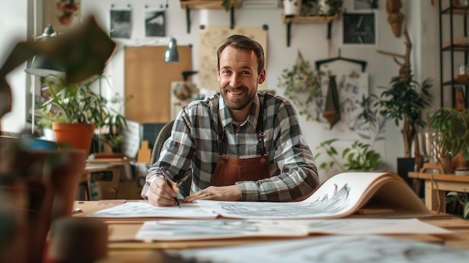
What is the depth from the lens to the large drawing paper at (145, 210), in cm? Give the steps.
Edges: (88, 214), (217, 214)
True size across the line of sight ≈ 25.5 cm
Apparent size = 217 − 88 = 129 px
Focal length ≈ 430 px
Depth = focal length × true size / apparent size = 430 × 25.5 / 129 = 85.0 cm
